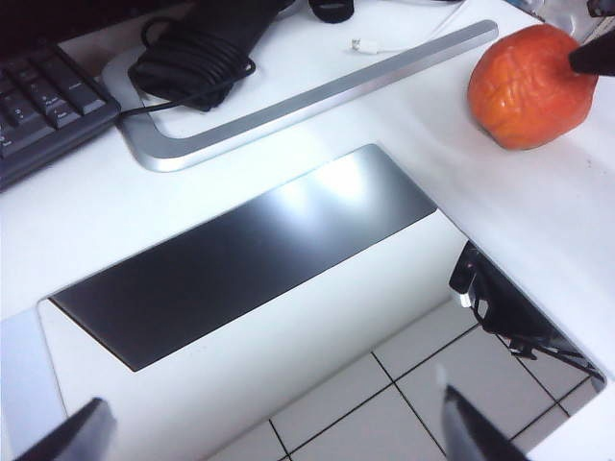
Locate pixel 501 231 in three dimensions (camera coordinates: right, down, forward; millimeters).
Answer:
(114, 0, 269)

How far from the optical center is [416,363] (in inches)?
8.87

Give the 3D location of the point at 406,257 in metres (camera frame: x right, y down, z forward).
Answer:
(0.054, 0.016, 0.259)

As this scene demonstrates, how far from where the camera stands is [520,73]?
26.0 centimetres

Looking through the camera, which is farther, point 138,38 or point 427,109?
point 138,38

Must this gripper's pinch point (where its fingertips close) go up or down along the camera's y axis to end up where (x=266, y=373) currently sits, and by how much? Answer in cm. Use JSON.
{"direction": "down", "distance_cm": 3.4}

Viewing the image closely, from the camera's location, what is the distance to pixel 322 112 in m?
0.33

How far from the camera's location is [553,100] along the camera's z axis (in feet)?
0.84

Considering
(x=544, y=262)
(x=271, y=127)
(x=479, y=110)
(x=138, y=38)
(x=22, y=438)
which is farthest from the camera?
(x=138, y=38)

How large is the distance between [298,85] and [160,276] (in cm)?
18.8

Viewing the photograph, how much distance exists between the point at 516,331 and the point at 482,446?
0.18 metres

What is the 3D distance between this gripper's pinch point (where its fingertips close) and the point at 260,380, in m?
0.13

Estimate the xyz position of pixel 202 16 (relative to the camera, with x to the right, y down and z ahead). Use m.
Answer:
(-0.088, -0.167, 0.340)

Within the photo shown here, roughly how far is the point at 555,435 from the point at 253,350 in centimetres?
15.0

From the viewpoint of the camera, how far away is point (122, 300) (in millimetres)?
246

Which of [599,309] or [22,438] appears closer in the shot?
[22,438]

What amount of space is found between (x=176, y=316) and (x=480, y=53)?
0.32 metres

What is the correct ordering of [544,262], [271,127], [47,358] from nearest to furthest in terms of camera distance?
[47,358]
[544,262]
[271,127]

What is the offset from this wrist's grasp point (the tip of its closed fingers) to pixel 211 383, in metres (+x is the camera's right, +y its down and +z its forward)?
(-0.043, 0.038, 0.125)

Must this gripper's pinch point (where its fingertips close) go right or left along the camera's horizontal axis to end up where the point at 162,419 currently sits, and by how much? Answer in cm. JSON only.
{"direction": "left", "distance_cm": 6.4}

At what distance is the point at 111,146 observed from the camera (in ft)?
1.04

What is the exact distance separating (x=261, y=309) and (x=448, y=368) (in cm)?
10.3

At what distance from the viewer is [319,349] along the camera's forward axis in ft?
0.75

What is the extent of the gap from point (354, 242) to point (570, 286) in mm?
124

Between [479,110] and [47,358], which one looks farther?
[479,110]

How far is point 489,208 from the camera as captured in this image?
10.98 inches

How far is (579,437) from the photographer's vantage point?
0.20 m
